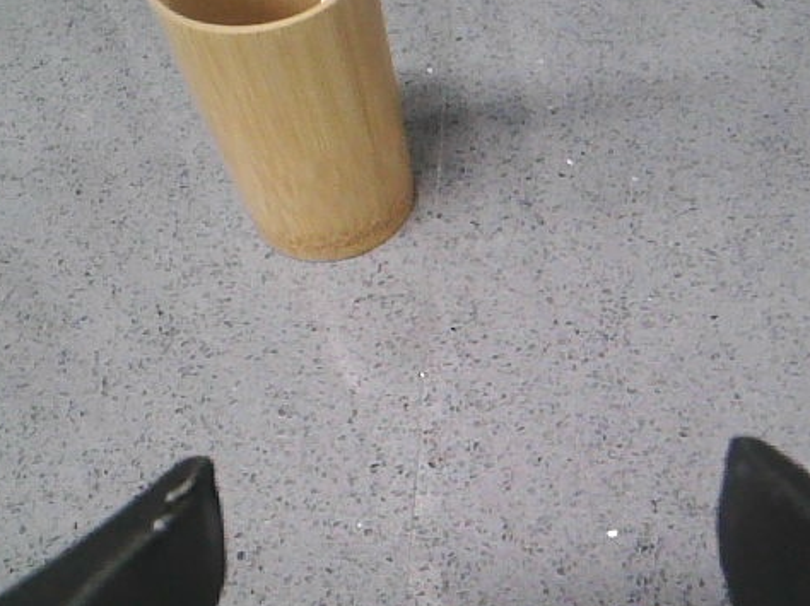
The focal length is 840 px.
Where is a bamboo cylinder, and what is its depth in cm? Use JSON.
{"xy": [289, 74], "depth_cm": 28.8}
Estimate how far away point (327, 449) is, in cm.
32.8
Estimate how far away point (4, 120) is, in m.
0.449
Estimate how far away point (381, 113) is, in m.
0.327
